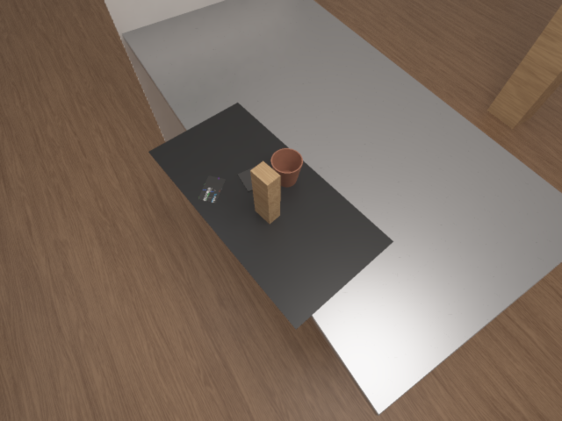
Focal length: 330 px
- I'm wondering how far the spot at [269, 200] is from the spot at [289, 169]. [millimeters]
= 216
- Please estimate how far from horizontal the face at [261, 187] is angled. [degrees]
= 89
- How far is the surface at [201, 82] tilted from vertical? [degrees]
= 90
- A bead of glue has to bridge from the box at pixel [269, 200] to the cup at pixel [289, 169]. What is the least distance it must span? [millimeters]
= 58
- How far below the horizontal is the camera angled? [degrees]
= 59
